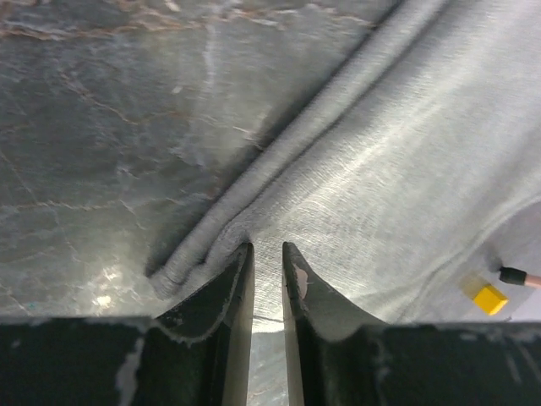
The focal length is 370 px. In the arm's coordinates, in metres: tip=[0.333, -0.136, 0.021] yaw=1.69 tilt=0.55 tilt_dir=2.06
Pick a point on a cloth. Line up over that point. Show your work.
Cloth: pixel (445, 133)
Going straight down, the gripper lands at: (257, 238)
Offset right in the picture ≈ 0.111 m
Offset up in the picture ≈ 0.019 m
Picture right, in the arm's axes = (cos(yaw), sin(yaw)) = (cos(1.69), sin(1.69)) = (-0.119, 0.993)
Picture up, in the arm's axes = (-sin(yaw), cos(yaw)) = (-0.993, -0.119)
Move = offset right · picture right + offset up · picture up = 0.111 · (-0.119, 0.993) + 0.019 · (-0.993, -0.119) = (-0.032, 0.108) m
Target = tip + move = (0.333, -0.136) + (-0.032, 0.108) = (0.301, -0.028) m
Distance to move = √((-0.032)² + 0.108²) = 0.113 m
Lined up before moving (within 0.02 m)? 0.113 ≥ 0.02, so no
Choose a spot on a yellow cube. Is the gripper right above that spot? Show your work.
Yellow cube: pixel (490, 299)
Going straight down, the gripper lands at: (257, 238)
Offset right in the picture ≈ 0.321 m
Offset up in the picture ≈ -0.270 m
Picture right, in the arm's axes = (cos(yaw), sin(yaw)) = (cos(1.69), sin(1.69)) = (-0.119, 0.993)
Picture up, in the arm's axes = (-sin(yaw), cos(yaw)) = (-0.993, -0.119)
Move = offset right · picture right + offset up · picture up = 0.321 · (-0.119, 0.993) + (-0.270) · (-0.993, -0.119) = (0.230, 0.351) m
Target = tip + move = (0.333, -0.136) + (0.230, 0.351) = (0.563, 0.215) m
Distance to move = √(0.230² + 0.351²) = 0.420 m
Lined up (within 0.02 m)? 0.420 ≥ 0.02, so no
